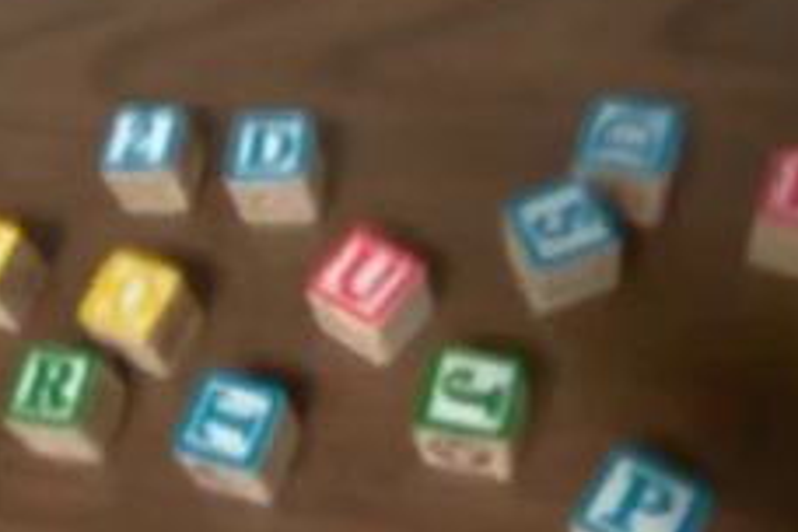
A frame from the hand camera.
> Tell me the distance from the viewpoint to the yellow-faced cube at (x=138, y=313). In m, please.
Around 0.402 m
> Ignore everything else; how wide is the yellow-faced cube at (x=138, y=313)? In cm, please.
Around 4.2 cm
